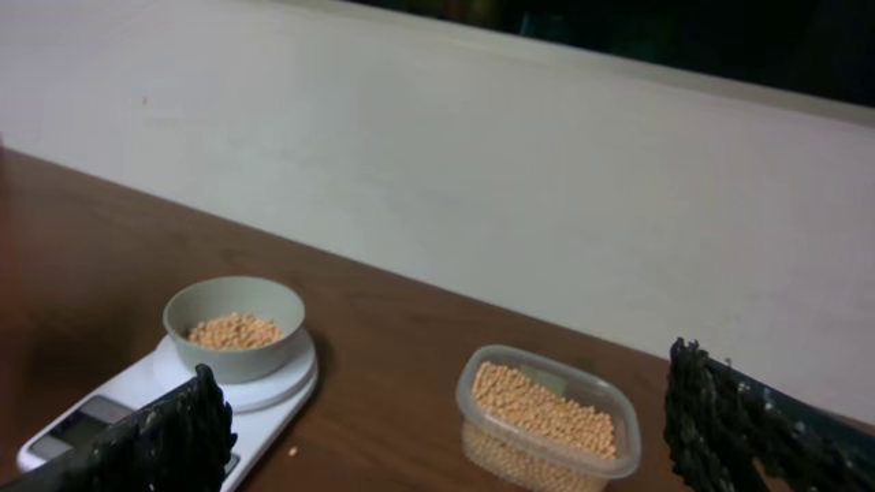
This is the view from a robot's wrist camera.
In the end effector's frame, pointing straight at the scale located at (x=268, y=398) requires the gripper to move down.
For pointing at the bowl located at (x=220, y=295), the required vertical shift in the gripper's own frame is down.
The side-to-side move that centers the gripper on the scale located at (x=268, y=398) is 14.2cm to the left.
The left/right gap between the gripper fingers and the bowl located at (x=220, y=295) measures 21.5cm to the left.
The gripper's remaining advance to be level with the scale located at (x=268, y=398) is 21.7cm.
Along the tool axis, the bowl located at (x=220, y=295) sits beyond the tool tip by 30.7cm.
